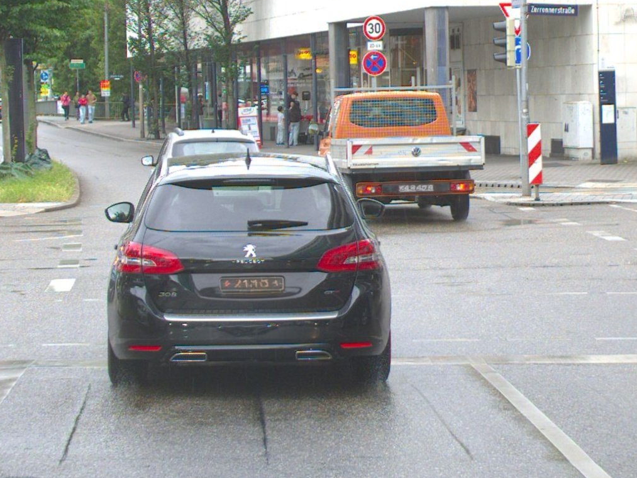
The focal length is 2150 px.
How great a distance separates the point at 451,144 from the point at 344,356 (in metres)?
18.3

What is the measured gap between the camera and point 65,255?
2636 cm

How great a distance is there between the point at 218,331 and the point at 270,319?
34cm

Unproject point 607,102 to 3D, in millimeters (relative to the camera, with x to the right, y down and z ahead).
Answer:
(6860, -3198, 50850)

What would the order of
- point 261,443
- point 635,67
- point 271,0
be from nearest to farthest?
1. point 261,443
2. point 635,67
3. point 271,0

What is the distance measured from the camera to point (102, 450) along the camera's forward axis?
11083mm

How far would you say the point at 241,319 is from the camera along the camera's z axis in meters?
12.6

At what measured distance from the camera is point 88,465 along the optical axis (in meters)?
10.5

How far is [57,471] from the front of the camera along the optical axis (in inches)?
411

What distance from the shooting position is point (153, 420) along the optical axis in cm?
1231

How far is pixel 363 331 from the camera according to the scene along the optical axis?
1257 centimetres

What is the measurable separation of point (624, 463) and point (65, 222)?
2345cm

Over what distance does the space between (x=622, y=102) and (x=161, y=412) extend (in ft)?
124

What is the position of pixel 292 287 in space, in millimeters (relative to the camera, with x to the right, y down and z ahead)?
(-152, 279, 12525)

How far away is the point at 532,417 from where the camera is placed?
40.0 ft

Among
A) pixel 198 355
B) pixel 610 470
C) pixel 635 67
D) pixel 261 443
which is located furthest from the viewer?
pixel 635 67

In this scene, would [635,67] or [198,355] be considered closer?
[198,355]

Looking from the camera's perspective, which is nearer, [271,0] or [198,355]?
[198,355]

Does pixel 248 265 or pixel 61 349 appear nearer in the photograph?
pixel 248 265

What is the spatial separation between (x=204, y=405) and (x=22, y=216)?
22916 mm

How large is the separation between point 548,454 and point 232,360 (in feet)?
7.76

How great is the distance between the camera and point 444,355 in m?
15.5

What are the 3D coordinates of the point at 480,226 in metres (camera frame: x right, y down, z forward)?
(2.34, -0.19, 30.99)
